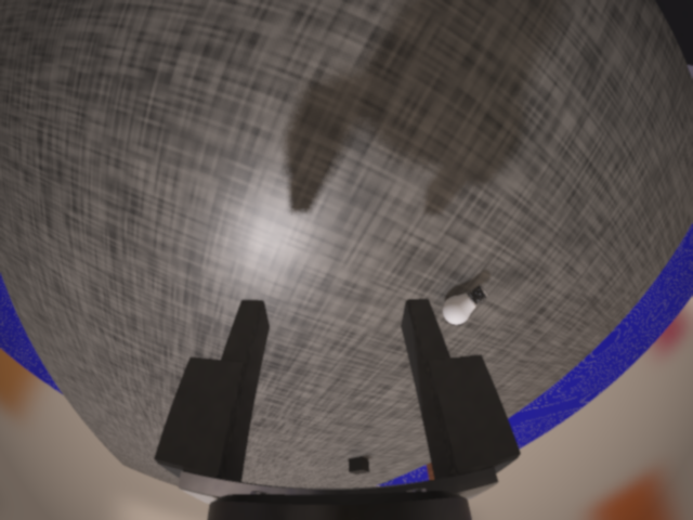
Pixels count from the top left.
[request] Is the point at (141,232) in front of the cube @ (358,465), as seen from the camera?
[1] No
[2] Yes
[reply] [2] Yes
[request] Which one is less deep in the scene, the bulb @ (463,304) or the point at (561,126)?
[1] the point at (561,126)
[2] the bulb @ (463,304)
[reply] [1] the point at (561,126)
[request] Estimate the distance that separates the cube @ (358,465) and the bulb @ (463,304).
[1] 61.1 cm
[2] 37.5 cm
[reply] [2] 37.5 cm
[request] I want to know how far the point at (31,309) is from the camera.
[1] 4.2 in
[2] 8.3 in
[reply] [2] 8.3 in
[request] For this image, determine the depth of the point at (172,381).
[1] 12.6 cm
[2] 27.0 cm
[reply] [2] 27.0 cm
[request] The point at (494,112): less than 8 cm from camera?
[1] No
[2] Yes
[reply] [1] No
